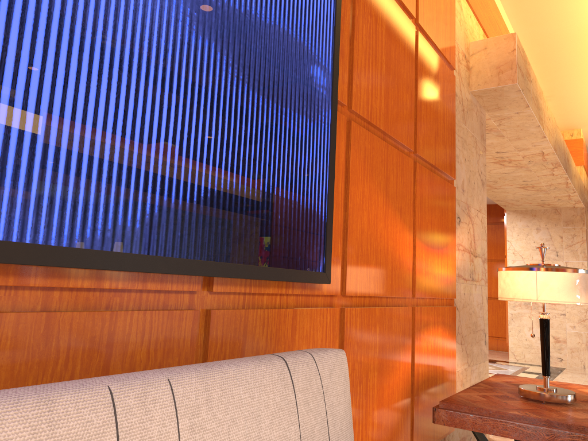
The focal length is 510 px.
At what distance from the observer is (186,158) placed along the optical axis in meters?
1.30

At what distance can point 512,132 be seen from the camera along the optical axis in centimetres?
509

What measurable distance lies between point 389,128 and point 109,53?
5.52 ft

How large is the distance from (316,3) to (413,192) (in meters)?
1.26

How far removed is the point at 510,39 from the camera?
3996 millimetres

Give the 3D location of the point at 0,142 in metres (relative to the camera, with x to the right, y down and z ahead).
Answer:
(-0.53, -0.10, 0.92)

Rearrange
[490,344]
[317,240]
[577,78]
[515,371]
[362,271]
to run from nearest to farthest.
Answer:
[317,240]
[362,271]
[577,78]
[515,371]
[490,344]

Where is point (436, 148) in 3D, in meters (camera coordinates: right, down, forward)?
(0.88, -0.32, 3.16)

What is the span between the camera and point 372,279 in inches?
90.6

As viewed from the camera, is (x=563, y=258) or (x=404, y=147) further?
(x=563, y=258)

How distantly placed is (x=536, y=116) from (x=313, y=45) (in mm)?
3494

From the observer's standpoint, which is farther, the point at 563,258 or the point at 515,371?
the point at 563,258

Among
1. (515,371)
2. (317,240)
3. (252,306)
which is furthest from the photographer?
(515,371)

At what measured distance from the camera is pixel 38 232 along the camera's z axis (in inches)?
38.1

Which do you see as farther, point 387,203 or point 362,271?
point 387,203

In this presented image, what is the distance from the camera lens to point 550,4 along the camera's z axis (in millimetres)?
5361

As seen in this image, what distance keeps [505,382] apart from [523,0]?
4.05 metres

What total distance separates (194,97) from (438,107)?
226 centimetres

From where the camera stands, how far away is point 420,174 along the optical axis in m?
2.90

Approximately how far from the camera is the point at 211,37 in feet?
4.60

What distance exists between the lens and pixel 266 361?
4.07 ft

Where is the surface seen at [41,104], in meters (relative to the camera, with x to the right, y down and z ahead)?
(-0.49, -0.19, 0.98)

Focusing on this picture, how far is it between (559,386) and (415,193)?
149 cm
